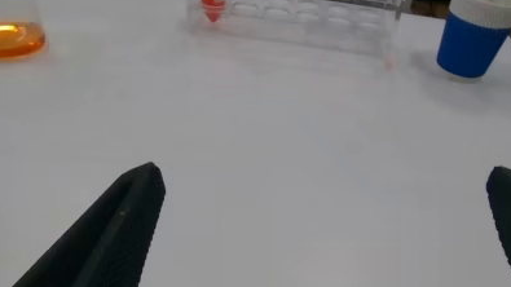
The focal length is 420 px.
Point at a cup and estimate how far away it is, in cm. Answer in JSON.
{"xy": [488, 5], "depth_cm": 41.6}
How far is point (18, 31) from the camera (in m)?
0.399
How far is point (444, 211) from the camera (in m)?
0.330
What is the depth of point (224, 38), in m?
0.498
